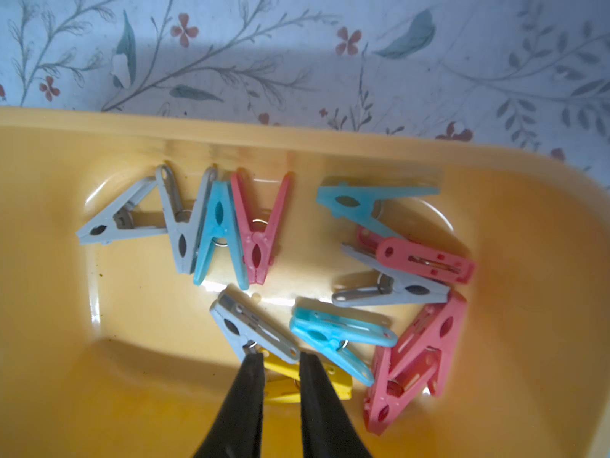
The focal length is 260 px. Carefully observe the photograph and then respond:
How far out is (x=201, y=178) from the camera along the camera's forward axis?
0.444 ft

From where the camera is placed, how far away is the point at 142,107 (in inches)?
5.27

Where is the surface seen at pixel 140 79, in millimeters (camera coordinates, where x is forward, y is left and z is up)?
(131, 91, 77)

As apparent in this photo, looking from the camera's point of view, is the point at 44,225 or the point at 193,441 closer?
the point at 44,225

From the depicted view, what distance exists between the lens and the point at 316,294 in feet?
0.49

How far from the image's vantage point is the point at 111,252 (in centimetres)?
14.8

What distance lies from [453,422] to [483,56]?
0.17 m

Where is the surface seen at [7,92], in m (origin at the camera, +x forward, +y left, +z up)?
(0.134, 0.178, 0.075)

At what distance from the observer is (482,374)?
5.22 inches

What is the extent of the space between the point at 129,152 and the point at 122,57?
0.159 feet

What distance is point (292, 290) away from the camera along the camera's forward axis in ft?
0.49

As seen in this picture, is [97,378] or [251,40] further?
[97,378]

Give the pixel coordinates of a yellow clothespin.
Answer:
(342, 386)

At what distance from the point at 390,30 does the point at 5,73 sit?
216mm

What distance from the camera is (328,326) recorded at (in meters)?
0.14

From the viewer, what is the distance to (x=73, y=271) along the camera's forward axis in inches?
5.61

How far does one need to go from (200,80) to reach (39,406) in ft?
0.61
